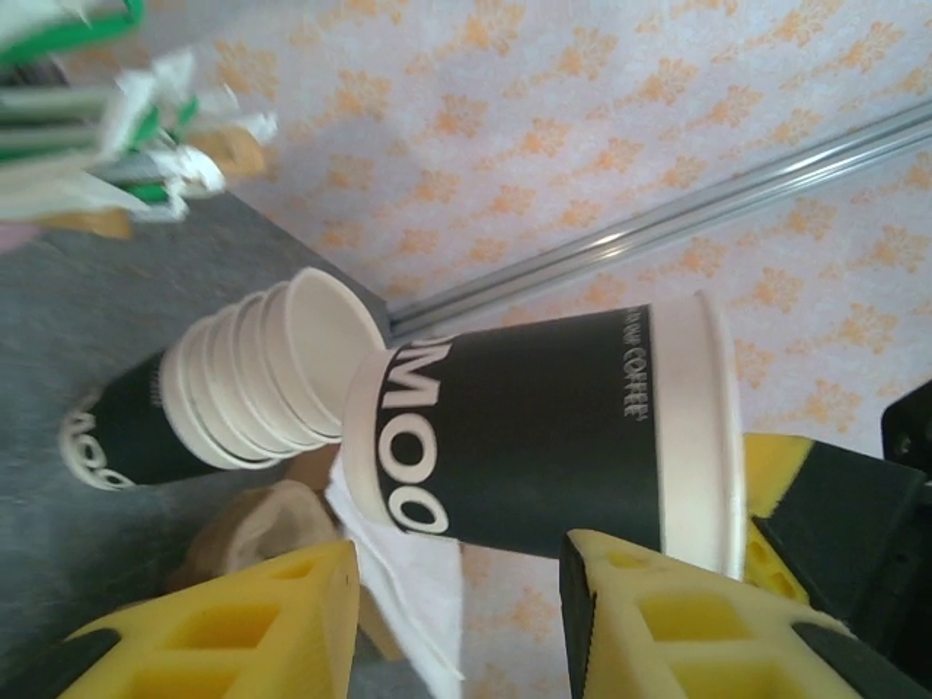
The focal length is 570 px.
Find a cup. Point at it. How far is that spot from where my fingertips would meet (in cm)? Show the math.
Where the fingertips would meet: at (466, 562), depth ≈ 9.4 cm
Cup: at (506, 437), depth ≈ 15.4 cm
Ahead = object depth − fingertip depth = 15.4 − 9.4 = 6.0 cm
Right of the fingertips ≈ 1.1 cm
Down from the fingertips ≈ -1.1 cm
Straight-line distance = √(ahead² + right² + down²) = √(6.0² + 1.1² + (-1.1)²) = 6.2 cm
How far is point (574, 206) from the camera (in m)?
0.679
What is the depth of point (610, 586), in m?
0.071
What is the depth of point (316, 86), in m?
0.480
